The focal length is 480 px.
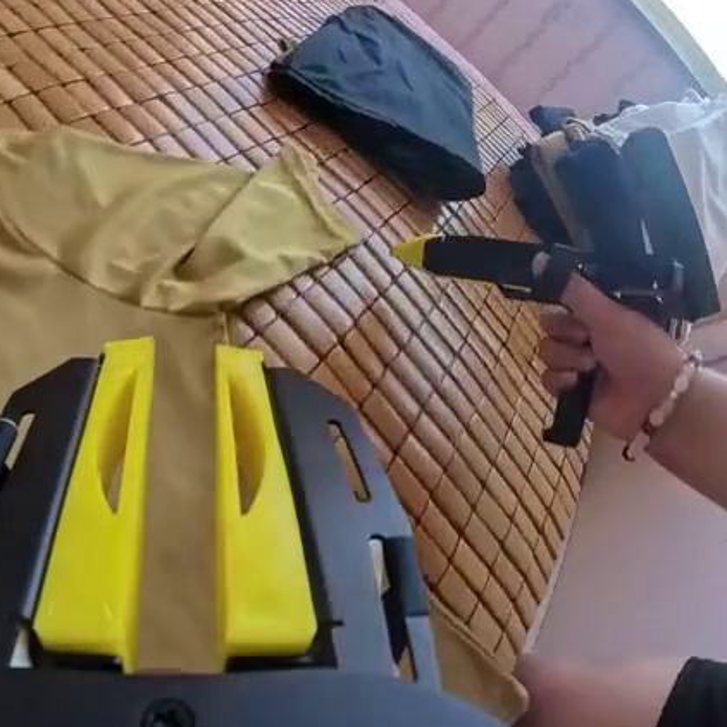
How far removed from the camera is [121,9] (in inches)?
13.59

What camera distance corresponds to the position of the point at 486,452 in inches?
15.17

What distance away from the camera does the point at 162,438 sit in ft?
0.724

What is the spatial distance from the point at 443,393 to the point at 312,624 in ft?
1.046

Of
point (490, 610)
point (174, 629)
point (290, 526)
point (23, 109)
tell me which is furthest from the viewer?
point (490, 610)

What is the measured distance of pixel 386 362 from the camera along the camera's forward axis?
1.143ft

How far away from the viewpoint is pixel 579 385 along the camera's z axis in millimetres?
313

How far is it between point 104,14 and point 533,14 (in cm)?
130.1

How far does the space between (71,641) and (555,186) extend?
67.8 centimetres

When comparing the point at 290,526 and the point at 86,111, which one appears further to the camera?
the point at 86,111

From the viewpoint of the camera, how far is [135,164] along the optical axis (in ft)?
0.917

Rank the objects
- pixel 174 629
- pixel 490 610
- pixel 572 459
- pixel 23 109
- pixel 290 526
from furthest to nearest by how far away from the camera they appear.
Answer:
1. pixel 572 459
2. pixel 490 610
3. pixel 23 109
4. pixel 174 629
5. pixel 290 526

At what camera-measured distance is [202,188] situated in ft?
1.010

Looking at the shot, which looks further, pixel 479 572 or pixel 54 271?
pixel 479 572

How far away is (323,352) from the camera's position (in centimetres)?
31.4

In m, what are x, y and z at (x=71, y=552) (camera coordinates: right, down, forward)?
(-0.042, 0.030, 0.061)

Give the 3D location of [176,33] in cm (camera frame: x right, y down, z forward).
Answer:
(-15.5, -31.7, 37.4)

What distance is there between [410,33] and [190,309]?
23.10 inches

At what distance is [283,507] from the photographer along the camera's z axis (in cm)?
8.1

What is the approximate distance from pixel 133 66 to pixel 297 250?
211 millimetres

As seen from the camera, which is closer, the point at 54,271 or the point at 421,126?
the point at 54,271

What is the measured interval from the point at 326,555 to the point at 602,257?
2.084 feet

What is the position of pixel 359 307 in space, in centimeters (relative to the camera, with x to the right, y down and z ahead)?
(-0.2, -4.0, 35.3)
